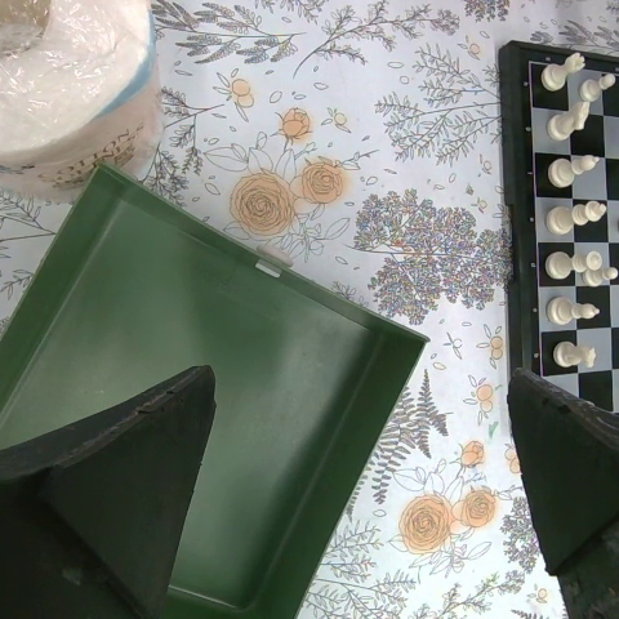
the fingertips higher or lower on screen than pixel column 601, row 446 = higher
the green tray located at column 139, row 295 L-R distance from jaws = 5.0 in to the left
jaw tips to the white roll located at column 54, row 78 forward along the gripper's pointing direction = 3.8 in
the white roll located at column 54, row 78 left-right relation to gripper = left
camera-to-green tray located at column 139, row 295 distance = 11.2 in
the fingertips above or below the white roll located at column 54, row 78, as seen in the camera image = below
